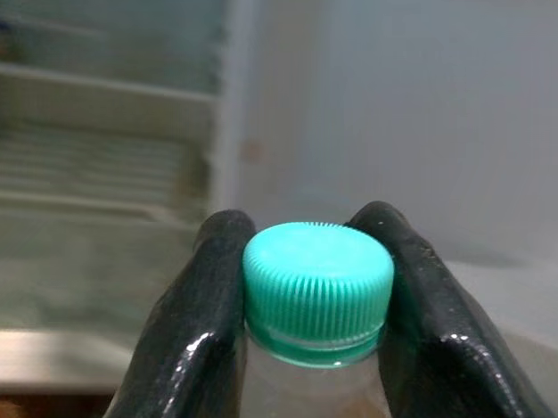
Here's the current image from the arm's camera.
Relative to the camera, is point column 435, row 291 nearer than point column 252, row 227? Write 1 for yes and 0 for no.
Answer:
1
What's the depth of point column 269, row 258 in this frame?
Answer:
67 mm.
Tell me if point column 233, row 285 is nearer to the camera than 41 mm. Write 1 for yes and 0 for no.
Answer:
0
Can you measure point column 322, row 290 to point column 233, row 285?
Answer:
16 mm.
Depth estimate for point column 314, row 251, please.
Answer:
69 mm.
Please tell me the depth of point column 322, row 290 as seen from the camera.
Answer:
61 mm.
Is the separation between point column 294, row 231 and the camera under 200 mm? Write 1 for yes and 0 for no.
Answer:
1
